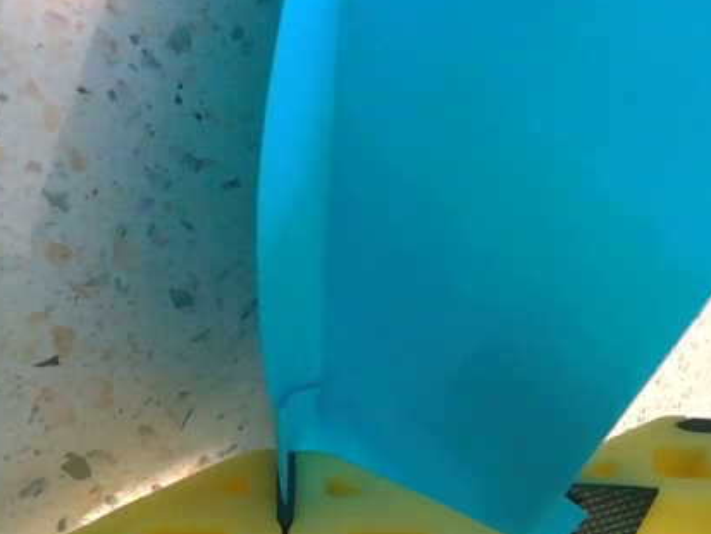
**what is distance between point <73, 9> and the paper at <537, 140>
(Unit: centimetres) A rough figure will do. Number only.**
6

**Is the gap between the camera and the paper at <537, 140> smaller than 5 cm? Return a boolean.**
False

**What's the camera's distance to point <488, 364> (centimetres)? A rough figure will do. Number only.**
10

